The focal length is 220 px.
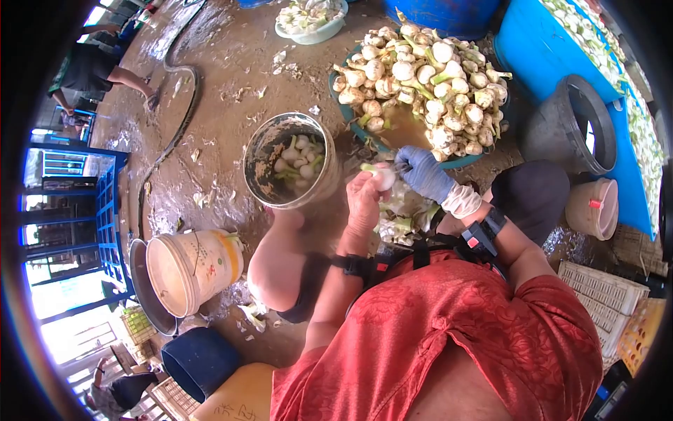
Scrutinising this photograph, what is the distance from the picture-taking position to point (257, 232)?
0.80m

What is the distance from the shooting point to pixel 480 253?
0.29 meters

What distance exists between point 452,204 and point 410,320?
0.20 metres

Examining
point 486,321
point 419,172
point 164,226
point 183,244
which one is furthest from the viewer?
point 164,226

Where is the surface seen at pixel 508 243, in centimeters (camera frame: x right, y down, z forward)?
(26.0, 4.9, 28.1)

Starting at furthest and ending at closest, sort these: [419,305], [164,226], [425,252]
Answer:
[164,226] → [425,252] → [419,305]

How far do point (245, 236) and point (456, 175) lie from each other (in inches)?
33.21

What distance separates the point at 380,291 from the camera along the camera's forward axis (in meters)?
0.28

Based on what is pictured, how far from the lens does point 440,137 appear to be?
1.527ft

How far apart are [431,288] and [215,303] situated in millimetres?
1057

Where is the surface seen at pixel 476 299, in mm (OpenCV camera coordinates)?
(139, 96, 196)

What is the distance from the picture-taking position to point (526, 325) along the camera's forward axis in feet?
0.45

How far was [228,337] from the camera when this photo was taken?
0.87 metres

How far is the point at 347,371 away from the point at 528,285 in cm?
25.2

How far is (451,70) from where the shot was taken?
387 millimetres

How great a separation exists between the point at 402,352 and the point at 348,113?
591 mm

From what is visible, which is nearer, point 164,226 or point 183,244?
point 183,244

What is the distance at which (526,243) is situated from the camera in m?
0.27

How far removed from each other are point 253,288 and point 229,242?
0.52m

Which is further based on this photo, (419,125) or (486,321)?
(419,125)

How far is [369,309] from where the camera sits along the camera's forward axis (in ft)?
0.86

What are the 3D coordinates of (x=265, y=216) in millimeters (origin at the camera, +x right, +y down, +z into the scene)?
(-332, 9, 790)

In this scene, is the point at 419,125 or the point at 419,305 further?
the point at 419,125
